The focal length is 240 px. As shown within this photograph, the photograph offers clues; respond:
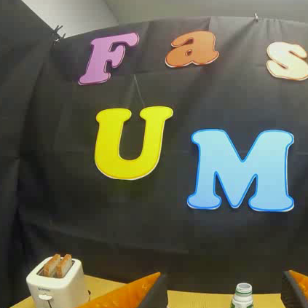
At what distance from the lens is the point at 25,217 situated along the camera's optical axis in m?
0.992

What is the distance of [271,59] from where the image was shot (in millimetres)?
732

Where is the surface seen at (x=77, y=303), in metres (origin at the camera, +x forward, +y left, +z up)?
(0.516, 0.253, -0.442)

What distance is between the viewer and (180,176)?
76.9 centimetres

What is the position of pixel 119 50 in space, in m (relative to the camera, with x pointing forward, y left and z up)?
(0.942, 0.180, 0.506)

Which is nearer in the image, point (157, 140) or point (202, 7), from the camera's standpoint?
point (157, 140)

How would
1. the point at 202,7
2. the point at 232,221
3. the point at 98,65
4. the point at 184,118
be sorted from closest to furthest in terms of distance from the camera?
the point at 232,221, the point at 184,118, the point at 98,65, the point at 202,7

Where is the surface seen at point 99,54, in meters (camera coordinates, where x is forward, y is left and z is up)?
(0.977, 0.278, 0.509)

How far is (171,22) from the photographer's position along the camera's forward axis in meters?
0.892

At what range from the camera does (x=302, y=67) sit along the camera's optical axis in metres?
0.689

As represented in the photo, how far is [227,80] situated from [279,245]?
0.666m

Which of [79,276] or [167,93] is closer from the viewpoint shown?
[79,276]

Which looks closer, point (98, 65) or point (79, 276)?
point (79, 276)

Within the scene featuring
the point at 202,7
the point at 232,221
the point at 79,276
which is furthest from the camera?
the point at 202,7

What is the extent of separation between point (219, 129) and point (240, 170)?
167 millimetres

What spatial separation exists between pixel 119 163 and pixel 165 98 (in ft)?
1.001

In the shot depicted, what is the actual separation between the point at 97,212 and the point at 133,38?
32.37 inches

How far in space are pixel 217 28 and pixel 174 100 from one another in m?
0.398

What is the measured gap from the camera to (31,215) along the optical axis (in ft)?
3.203

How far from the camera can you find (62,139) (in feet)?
3.135

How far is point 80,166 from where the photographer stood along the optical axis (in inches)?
35.61

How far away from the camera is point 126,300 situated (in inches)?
4.03

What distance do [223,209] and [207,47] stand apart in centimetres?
67.9
